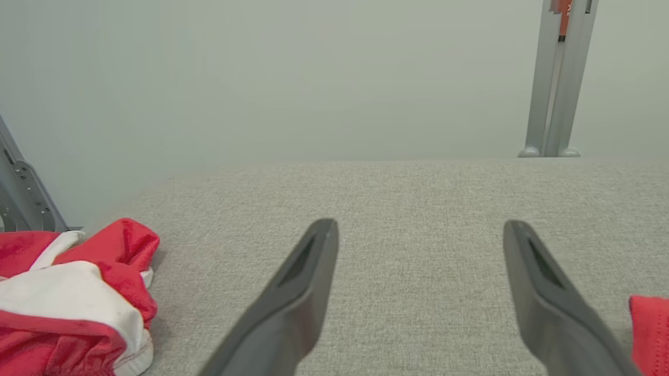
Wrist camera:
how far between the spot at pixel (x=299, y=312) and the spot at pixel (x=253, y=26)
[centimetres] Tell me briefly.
I'd say 68.5 cm.
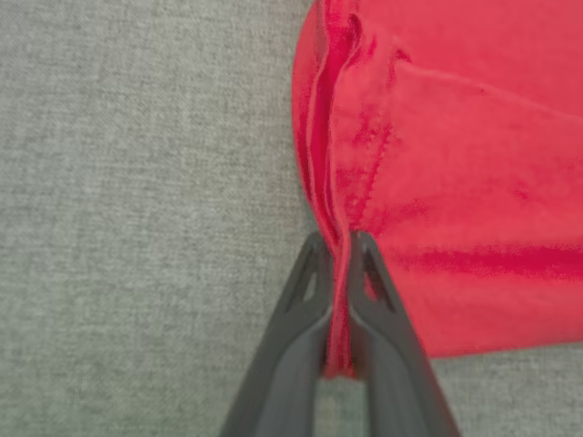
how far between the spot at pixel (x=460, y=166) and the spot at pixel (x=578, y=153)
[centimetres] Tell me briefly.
I'd say 3.9 cm.
